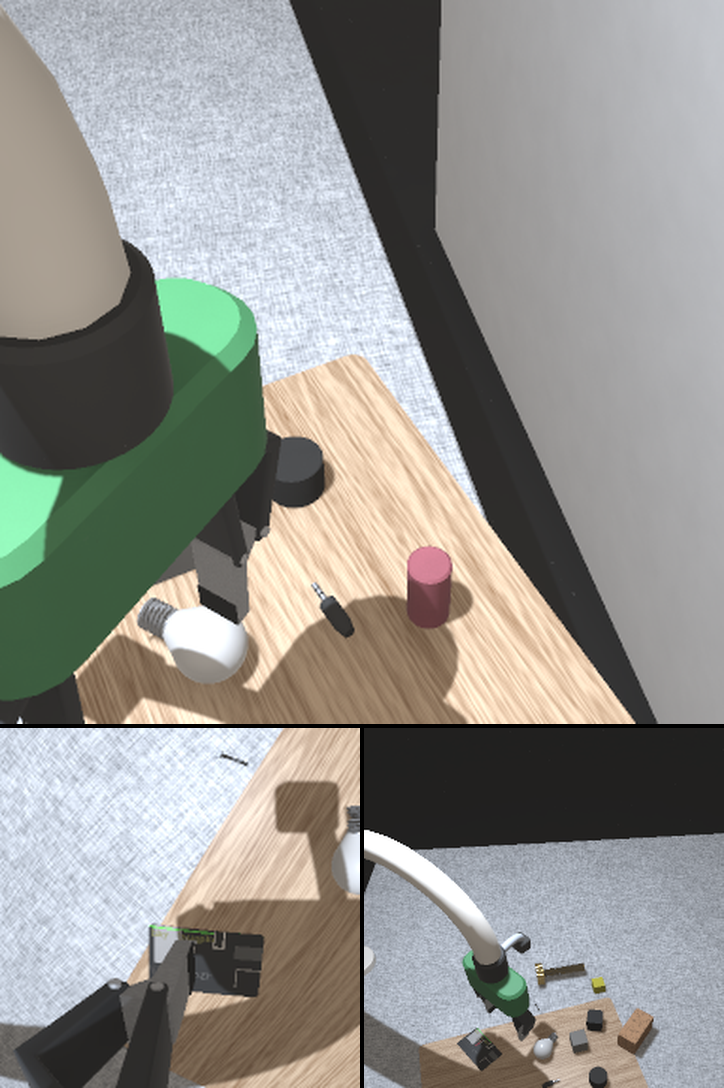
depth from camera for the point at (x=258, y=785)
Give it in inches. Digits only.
8.4
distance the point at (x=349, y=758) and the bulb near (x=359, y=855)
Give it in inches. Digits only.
2.8
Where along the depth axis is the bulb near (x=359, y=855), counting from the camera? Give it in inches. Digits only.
7.2
